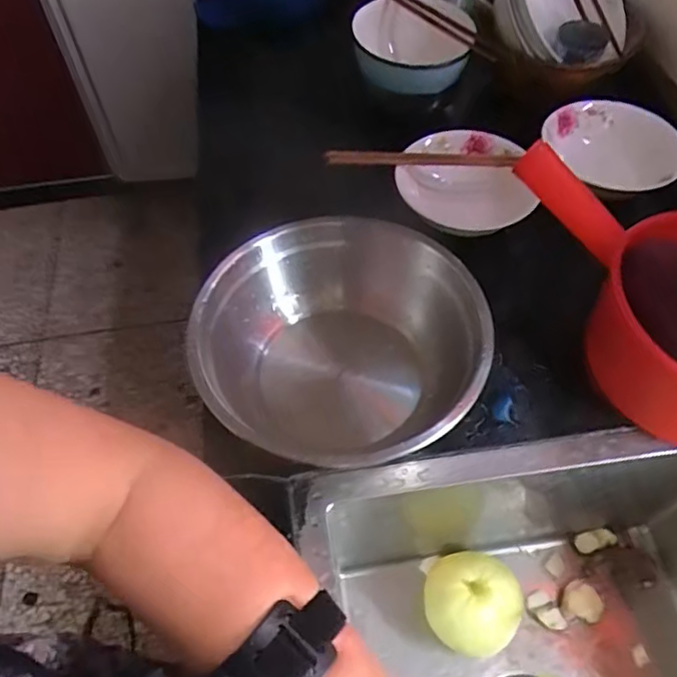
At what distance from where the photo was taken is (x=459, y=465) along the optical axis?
47.8cm

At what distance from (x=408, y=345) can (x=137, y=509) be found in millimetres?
317

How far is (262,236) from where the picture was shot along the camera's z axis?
1.651 feet

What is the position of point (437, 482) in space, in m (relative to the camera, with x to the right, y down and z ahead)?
(0.080, 0.117, 0.475)

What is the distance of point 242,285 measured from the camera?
51.4 centimetres

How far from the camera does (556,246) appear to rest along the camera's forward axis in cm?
64.9

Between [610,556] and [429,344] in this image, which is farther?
[610,556]

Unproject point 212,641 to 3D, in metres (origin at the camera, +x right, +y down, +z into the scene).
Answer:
(-0.056, 0.136, 0.262)

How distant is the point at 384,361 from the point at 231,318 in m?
0.143

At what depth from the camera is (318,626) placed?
270 mm

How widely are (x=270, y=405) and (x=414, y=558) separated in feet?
0.814

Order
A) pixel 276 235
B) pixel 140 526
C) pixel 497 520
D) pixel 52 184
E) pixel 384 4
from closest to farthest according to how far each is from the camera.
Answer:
pixel 140 526 → pixel 276 235 → pixel 497 520 → pixel 384 4 → pixel 52 184

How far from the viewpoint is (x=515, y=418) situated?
0.490m

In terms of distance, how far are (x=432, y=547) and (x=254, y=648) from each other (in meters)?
0.379

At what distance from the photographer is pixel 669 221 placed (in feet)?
1.551

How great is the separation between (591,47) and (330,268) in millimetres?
430

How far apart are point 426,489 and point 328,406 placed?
10.6cm

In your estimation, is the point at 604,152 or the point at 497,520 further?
the point at 604,152

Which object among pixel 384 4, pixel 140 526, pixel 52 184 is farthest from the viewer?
pixel 52 184

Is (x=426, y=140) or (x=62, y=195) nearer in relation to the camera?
(x=426, y=140)

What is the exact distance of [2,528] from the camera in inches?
8.41

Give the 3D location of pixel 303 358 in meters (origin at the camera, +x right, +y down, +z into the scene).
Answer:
(-0.030, 0.017, 0.514)

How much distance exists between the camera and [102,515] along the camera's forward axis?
248mm
